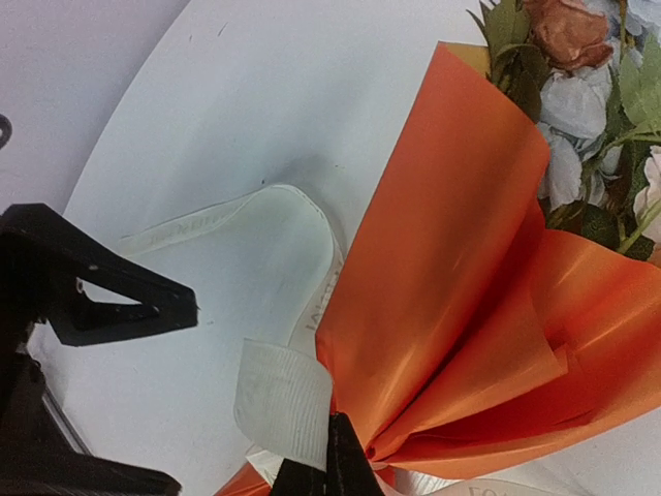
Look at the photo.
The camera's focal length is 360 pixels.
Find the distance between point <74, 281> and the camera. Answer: 121 millimeters
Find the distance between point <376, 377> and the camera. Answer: 133 millimeters
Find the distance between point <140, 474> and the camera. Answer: 65 millimeters
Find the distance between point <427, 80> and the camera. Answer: 150 millimeters
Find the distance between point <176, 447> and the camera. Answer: 246 millimeters
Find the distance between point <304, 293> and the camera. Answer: 240 millimeters
